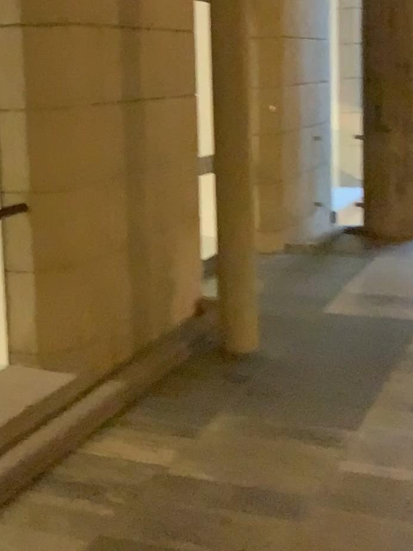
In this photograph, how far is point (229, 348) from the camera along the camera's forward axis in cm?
490

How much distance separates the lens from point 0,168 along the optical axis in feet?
14.4

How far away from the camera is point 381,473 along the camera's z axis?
360cm

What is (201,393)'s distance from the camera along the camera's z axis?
4.44 m

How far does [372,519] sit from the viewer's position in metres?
3.26

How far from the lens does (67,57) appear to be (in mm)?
4358

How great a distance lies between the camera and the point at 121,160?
490 centimetres

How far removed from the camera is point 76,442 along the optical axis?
3.90 m

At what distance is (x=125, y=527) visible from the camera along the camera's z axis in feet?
10.6
